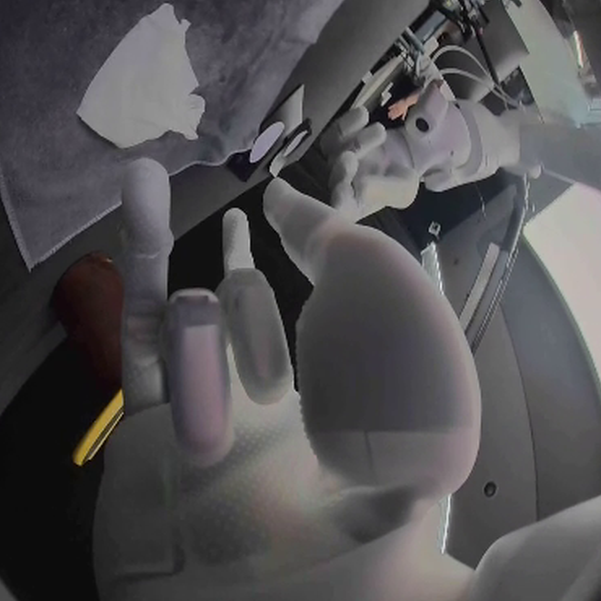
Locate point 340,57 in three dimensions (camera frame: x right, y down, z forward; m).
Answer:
(0.083, -0.363, 0.304)

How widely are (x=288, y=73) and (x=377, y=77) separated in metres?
1.458

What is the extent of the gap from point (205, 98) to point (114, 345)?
0.687 feet

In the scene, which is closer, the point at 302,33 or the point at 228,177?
the point at 302,33

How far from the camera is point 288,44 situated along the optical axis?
178 millimetres

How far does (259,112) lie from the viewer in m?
0.258

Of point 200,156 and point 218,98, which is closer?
point 218,98

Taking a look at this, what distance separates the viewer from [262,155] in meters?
0.395

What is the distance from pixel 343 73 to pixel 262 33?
1.151 feet

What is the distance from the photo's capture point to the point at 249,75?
178 mm

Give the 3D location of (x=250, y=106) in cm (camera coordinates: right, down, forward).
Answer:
(-6.2, -19.9, 22.9)

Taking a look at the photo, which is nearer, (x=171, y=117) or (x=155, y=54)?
(x=155, y=54)

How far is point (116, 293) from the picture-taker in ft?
0.570

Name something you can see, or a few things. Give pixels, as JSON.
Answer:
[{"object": "bunched mask", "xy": [145, 80]}]

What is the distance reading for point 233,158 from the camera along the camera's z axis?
0.304 m

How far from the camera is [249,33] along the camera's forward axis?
5.04 inches

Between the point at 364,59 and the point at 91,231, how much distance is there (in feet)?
2.028

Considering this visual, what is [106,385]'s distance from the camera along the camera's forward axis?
153 mm
